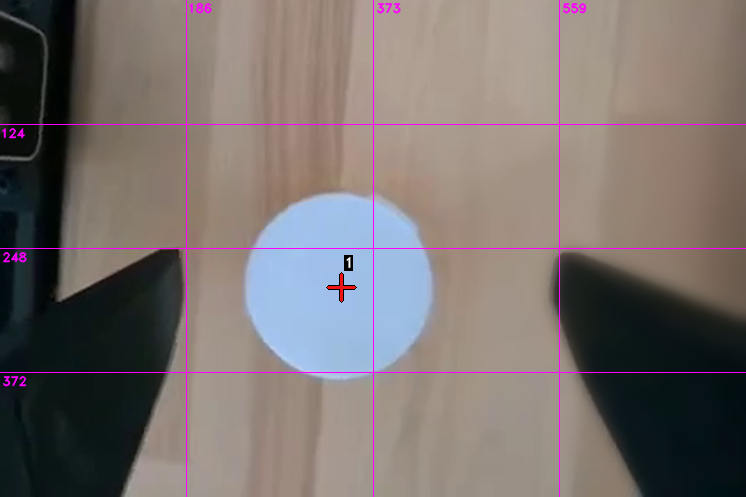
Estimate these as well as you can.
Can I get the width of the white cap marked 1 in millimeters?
The white cap marked 1: about 45 millimetres.
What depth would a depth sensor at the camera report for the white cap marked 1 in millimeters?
136 millimetres from the camera.
